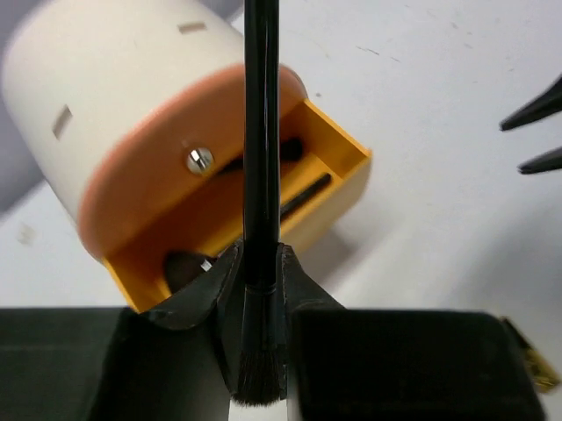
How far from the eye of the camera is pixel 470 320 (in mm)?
33

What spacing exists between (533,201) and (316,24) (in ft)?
1.325

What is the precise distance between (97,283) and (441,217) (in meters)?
0.447

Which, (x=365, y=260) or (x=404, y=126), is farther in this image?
(x=404, y=126)

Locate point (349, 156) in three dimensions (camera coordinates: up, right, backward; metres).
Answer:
(0.049, 0.065, -0.296)

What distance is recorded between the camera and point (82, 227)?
234mm

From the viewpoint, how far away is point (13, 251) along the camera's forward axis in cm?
49.2

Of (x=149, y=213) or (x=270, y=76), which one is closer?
(x=270, y=76)

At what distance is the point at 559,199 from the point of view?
0.399 meters

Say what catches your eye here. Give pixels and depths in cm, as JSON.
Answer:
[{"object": "open orange-yellow drawer", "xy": [217, 209], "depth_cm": 35.0}, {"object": "black brush", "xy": [261, 132], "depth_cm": 12.7}]

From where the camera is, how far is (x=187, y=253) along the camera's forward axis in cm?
32.9

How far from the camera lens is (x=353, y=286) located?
40.3 centimetres

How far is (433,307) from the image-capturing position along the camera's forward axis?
1.252ft

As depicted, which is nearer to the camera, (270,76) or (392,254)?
(270,76)

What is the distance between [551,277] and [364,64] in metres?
0.364

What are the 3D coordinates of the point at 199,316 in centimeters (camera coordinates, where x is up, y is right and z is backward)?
(-2.2, -1.6, -7.3)

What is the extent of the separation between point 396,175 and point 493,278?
0.162 m

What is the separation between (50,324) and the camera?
3.3 centimetres
